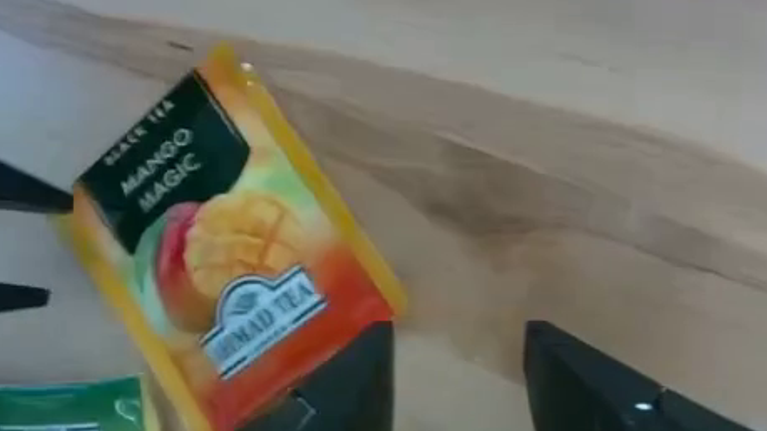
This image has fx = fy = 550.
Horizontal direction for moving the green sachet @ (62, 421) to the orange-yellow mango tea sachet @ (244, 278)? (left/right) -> right
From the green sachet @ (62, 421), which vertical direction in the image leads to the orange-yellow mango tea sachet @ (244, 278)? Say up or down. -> up
